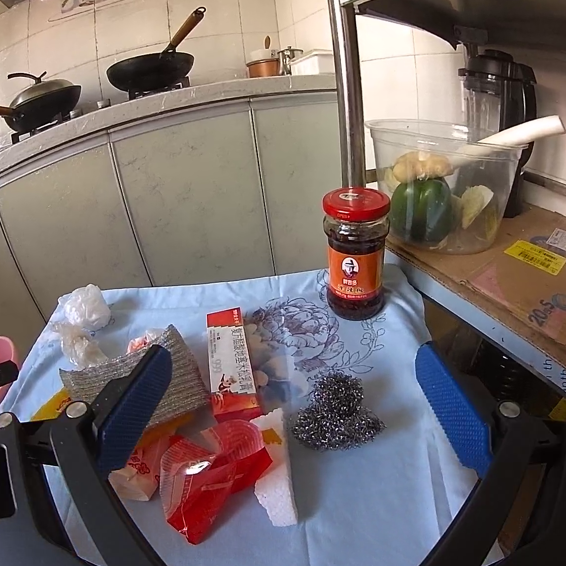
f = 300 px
[INFO] larger camera distance the red-and-white box or the red wrapper: red-and-white box
[INFO] object width the sauce jar (cm): 5.7
[INFO] physical length of the sauce jar (cm): 14.4
[INFO] nearest to cam (the sauce jar|the steel wool ball): steel wool ball
